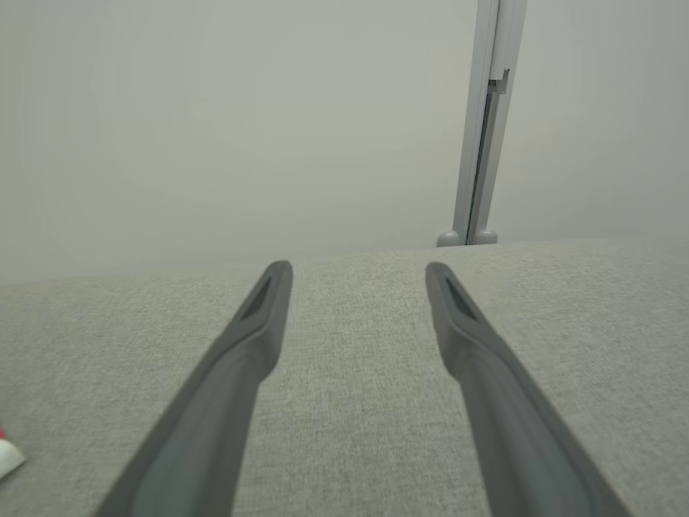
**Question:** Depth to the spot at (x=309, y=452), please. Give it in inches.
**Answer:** Roughly 5.9 inches

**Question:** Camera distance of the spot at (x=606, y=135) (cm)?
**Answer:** Roughly 53.6 centimeters

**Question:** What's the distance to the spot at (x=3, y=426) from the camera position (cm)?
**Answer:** Roughly 17.3 centimeters

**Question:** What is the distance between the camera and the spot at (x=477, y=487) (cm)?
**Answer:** Roughly 13.0 centimeters

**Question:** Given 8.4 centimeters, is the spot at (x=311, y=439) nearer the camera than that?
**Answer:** No

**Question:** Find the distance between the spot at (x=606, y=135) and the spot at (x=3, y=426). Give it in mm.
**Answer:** Roughly 756 millimeters

